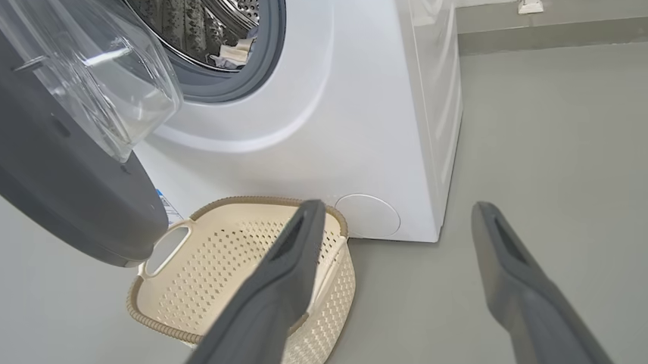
the spot at (500, 52) vs the basket at pixel (221, 265) closest: The basket at pixel (221, 265).
depth reading for the spot at (12, 175): 226 mm.
the spot at (447, 126) → the basket at pixel (221, 265) length: 439 mm.
distance from camera to the spot at (79, 356): 667 mm.
spatial distance the spot at (12, 175) to the spot at (373, 183): 374 mm.
camera-to-spot at (373, 183) distance: 514 mm.
sensor-to-spot at (44, 256) distance: 920 mm.
depth at the spot at (447, 126): 592 mm.
